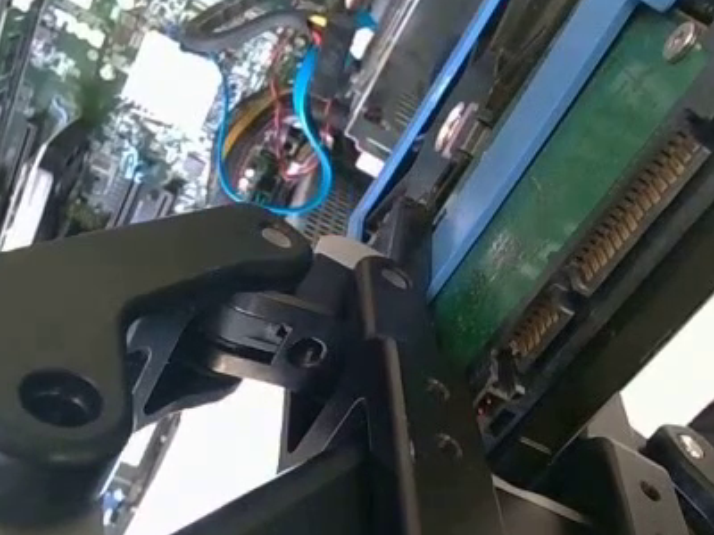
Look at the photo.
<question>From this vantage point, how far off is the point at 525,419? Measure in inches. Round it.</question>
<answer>4 in.</answer>
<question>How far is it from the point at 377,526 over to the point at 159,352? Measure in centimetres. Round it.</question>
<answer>4 cm.</answer>
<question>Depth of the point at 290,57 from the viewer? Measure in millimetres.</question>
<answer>380 mm.</answer>
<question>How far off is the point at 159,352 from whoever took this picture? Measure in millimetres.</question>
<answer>100 mm.</answer>
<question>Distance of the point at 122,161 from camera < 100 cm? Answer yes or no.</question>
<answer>Yes.</answer>
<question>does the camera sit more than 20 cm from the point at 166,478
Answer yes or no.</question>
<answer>Yes.</answer>
